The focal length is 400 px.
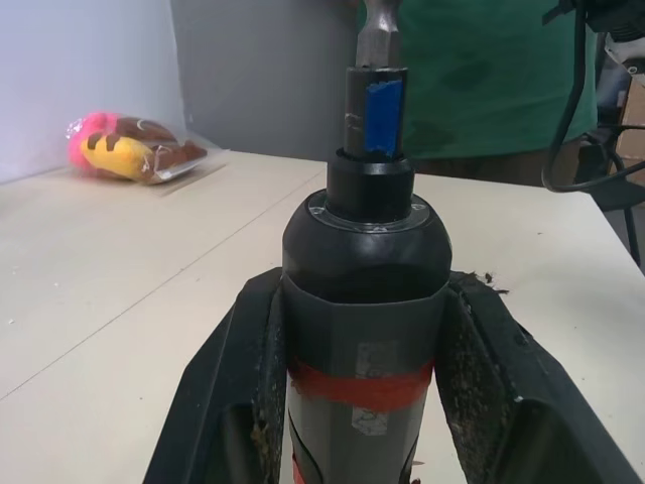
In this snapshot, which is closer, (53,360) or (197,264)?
(53,360)

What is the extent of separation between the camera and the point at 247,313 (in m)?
0.073

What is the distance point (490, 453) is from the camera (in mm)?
65

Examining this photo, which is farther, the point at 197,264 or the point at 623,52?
the point at 197,264

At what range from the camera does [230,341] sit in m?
0.067

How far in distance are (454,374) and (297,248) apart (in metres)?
0.039

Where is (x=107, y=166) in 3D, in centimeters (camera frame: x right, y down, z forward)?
(-30.5, -11.2, 56.2)

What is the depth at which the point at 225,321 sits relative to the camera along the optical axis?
73 millimetres

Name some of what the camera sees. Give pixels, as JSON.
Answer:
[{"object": "red band", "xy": [360, 387]}, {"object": "table", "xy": [504, 227]}]

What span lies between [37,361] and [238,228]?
0.221 metres

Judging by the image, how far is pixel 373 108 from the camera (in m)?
0.068

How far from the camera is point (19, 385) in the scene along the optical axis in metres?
0.229

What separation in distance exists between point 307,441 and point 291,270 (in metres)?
0.041

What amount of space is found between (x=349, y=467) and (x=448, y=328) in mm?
39

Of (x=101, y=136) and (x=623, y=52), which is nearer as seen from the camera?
(x=623, y=52)

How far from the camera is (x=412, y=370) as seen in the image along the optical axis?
79 mm

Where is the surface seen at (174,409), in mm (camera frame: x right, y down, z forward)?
(-23, 25, 61)

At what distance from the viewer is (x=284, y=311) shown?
0.262 ft
